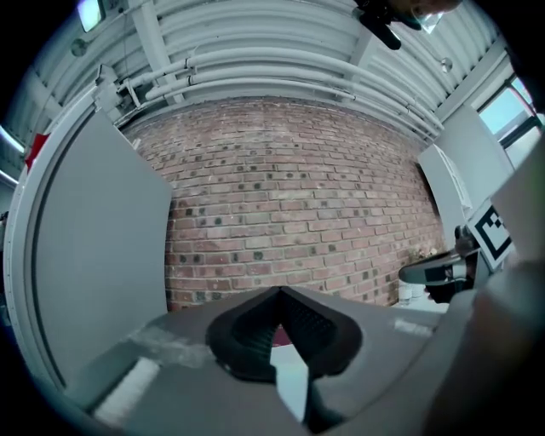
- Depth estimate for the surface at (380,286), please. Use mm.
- The surface at (380,286) lies at roughly 554 mm from the camera.
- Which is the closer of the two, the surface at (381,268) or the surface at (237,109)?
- Of the two, the surface at (381,268) and the surface at (237,109), the one nearest the camera is the surface at (381,268).
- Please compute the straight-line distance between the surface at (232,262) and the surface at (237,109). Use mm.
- A string stretched from the surface at (232,262) to the surface at (237,109) would measure 1158 mm.
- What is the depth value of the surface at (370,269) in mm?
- From the viewpoint of this photo, the surface at (370,269) is 578 mm away.
